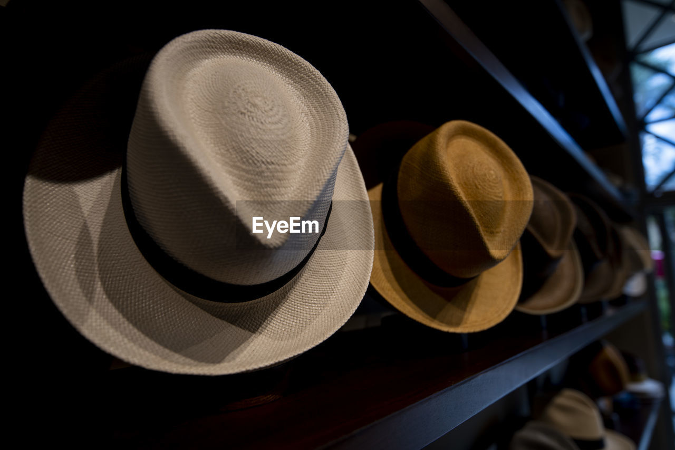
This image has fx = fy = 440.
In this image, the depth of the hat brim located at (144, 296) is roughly 0.332 meters.
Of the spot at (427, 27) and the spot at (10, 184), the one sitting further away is the spot at (427, 27).
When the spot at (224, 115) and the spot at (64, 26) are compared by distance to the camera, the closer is the spot at (224, 115).
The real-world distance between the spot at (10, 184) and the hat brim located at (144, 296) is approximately 0.171 meters.
